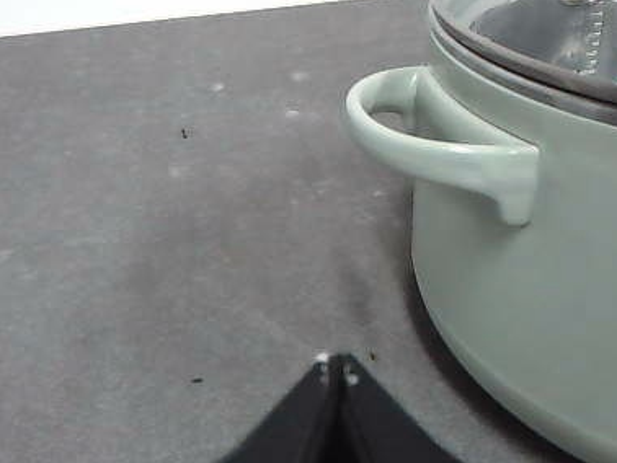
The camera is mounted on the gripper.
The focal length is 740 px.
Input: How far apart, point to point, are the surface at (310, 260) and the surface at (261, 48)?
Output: 33.5cm
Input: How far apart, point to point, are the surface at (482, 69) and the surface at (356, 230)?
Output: 18.7cm
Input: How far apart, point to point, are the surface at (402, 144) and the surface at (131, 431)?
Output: 15.7cm
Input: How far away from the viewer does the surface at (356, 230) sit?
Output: 39.1cm
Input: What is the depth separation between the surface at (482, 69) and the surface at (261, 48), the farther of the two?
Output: 44.1cm
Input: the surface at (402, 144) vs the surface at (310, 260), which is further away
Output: The surface at (310, 260)
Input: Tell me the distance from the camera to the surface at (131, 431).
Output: 28.1cm
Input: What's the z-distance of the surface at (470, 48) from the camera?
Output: 21.8cm
